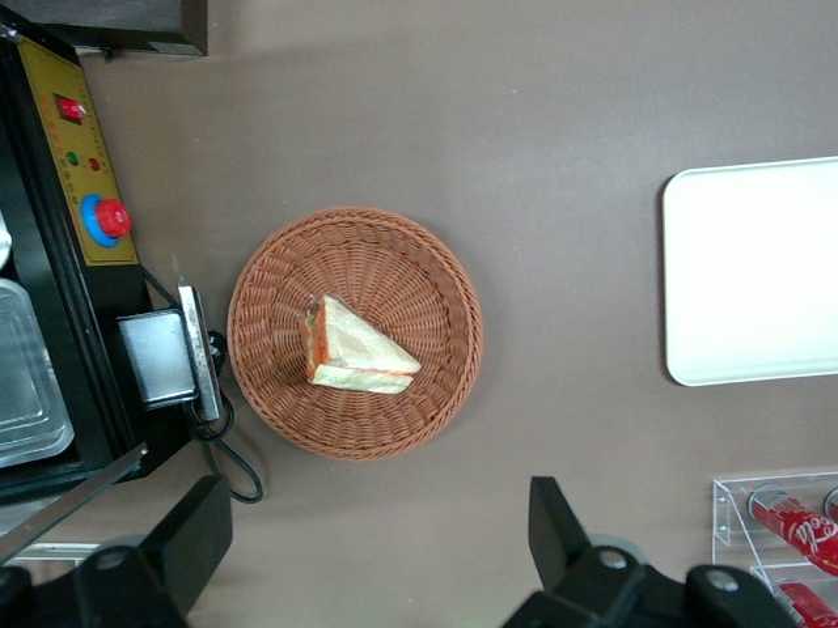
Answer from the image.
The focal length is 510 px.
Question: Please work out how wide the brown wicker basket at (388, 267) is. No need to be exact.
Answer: 289 millimetres

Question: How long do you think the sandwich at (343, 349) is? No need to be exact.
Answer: 135 millimetres

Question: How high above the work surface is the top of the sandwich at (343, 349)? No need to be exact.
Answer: 131 millimetres

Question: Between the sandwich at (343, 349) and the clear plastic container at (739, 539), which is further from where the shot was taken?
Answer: The clear plastic container

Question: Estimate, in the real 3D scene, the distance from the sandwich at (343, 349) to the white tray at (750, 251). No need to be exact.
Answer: 502 millimetres

